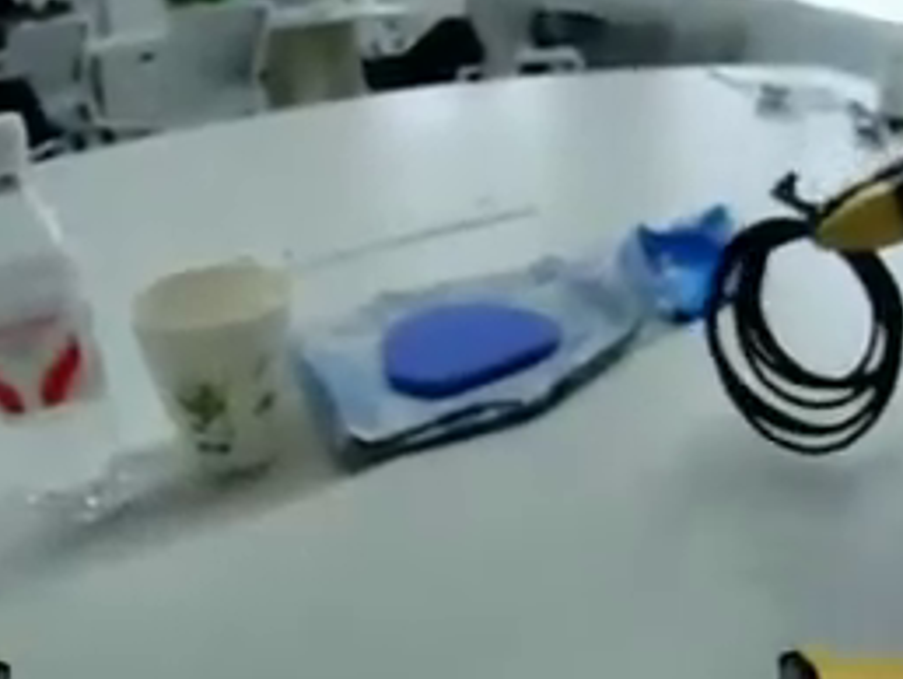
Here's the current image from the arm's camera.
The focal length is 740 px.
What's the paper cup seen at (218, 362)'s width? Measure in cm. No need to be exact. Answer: Roughly 6 cm.
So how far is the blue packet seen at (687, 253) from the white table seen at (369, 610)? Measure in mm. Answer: Roughly 366 mm.
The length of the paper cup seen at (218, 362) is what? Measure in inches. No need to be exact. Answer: Roughly 4 in.
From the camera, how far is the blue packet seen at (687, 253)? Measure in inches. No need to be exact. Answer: Roughly 20 in.
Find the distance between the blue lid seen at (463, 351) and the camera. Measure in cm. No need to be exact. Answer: Roughly 40 cm.
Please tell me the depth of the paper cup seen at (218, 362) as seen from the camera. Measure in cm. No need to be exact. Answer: Roughly 30 cm.
